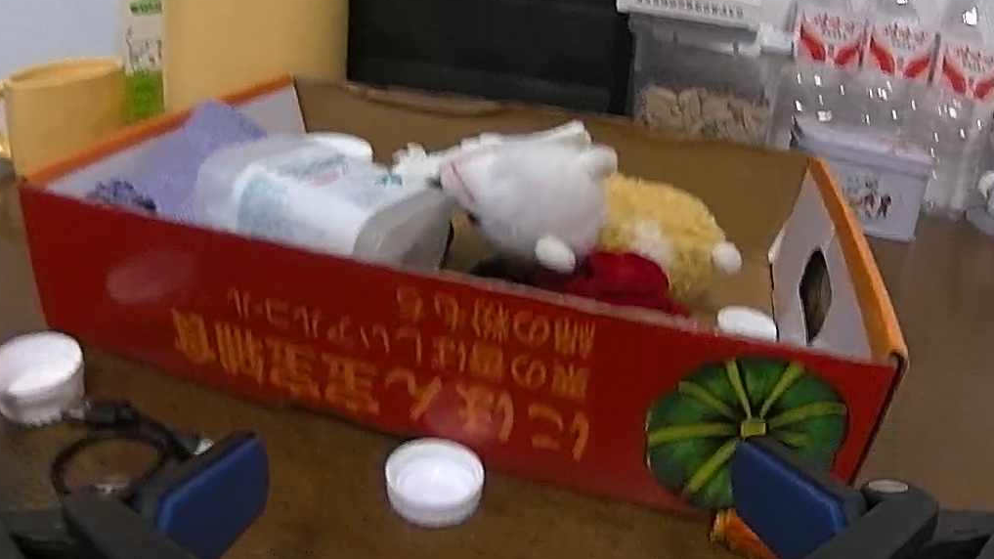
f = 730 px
Need depth of the white plastic bottle at (317, 194) from the camera. Answer in a sentence. Answer: Its depth is about 0.249 m.
Do you know how wide the white plush toy at (541, 190) is? Tell me briefly. Answer: 0.043 m, roughly.
Q: distance between the seed container at (698, 72) and the white plush toy at (541, 190)? Tell me briefly. Answer: About 0.280 m.
gripper aperture needed for the small white cap at (434, 483)? Tell me briefly. Answer: 0.030 m or so.
How far off is the red cardboard box at (405, 346) from the large white cap at (33, 365)? Tell me briefly. Answer: Roughly 0.147 m.
